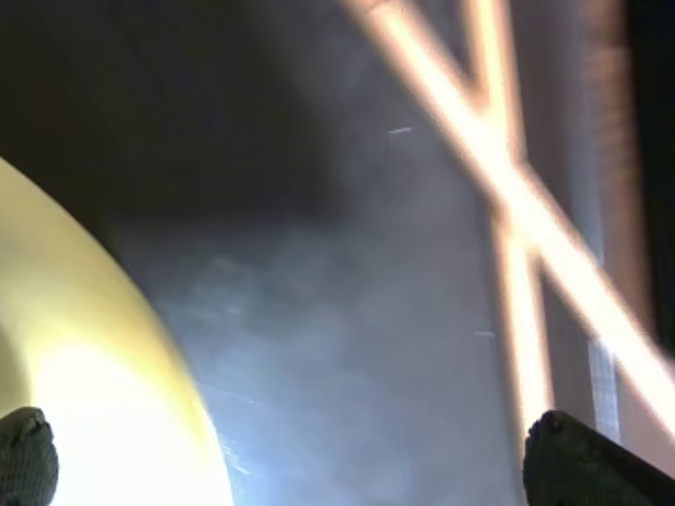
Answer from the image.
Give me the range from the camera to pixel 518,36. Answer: ~13.8 centimeters
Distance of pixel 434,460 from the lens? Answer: ~15.6 centimeters
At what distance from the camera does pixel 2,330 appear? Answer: ~9.6 centimeters
